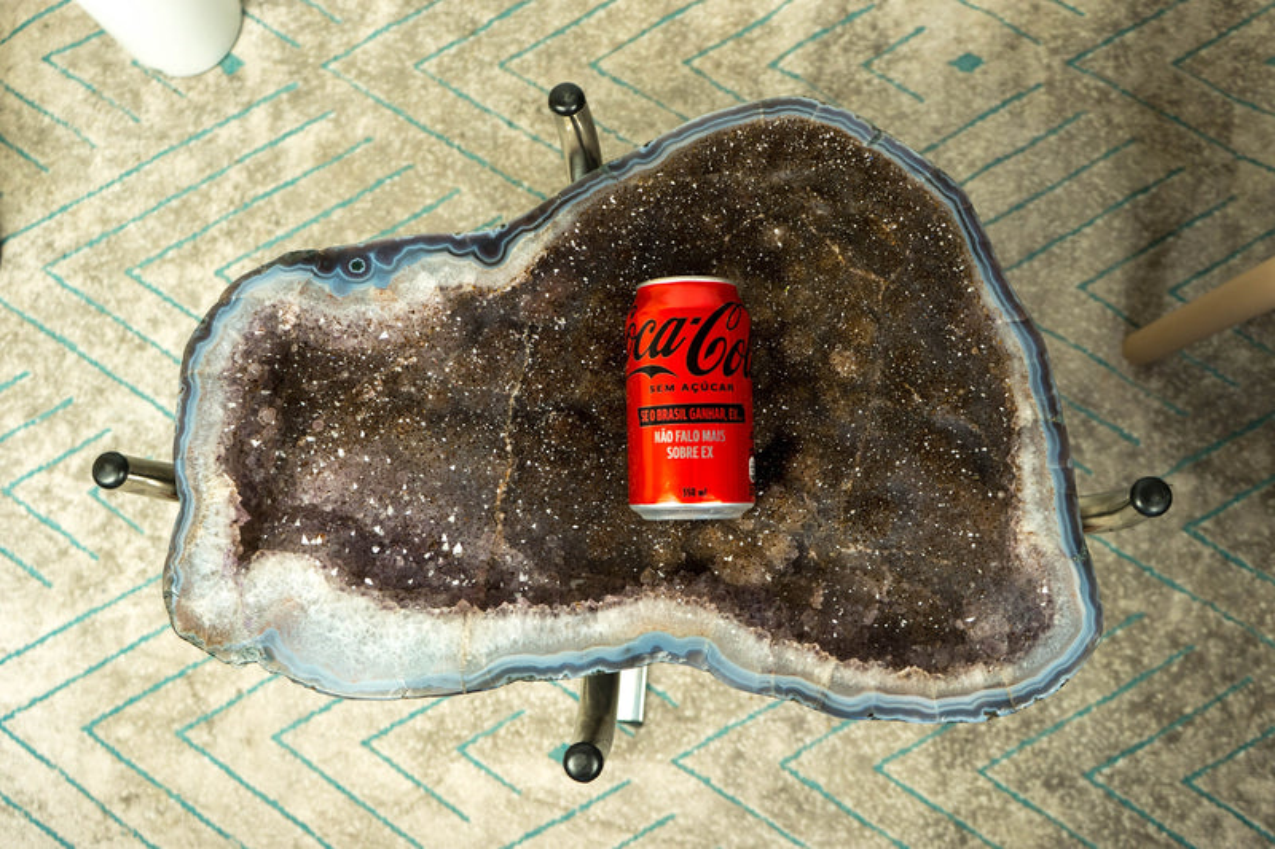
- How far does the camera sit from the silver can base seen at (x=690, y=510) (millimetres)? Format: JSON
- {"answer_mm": 600}
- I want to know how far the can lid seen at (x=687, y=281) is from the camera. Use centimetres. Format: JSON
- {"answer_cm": 60.1}
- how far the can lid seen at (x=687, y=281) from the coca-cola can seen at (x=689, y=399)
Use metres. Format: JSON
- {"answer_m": 0.062}
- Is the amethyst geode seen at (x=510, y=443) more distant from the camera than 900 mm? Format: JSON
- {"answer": false}
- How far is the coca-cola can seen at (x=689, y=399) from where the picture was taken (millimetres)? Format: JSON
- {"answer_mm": 590}
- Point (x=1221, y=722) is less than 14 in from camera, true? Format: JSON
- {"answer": false}
